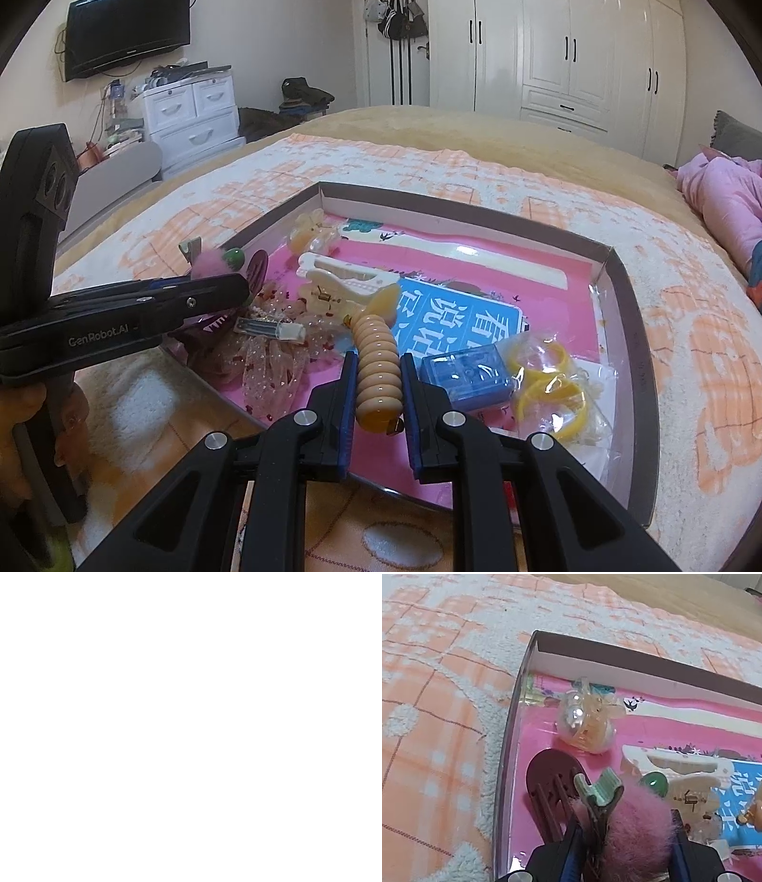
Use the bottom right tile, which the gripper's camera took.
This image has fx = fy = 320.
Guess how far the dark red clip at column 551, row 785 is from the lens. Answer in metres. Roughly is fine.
About 0.15 metres
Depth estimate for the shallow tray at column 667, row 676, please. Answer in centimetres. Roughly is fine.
About 27 centimetres
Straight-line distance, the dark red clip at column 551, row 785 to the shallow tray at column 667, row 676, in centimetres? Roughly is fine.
About 16 centimetres
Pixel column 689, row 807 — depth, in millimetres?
About 157 millimetres
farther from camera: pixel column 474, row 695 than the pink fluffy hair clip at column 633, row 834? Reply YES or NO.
YES
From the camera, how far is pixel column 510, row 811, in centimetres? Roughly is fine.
About 15 centimetres
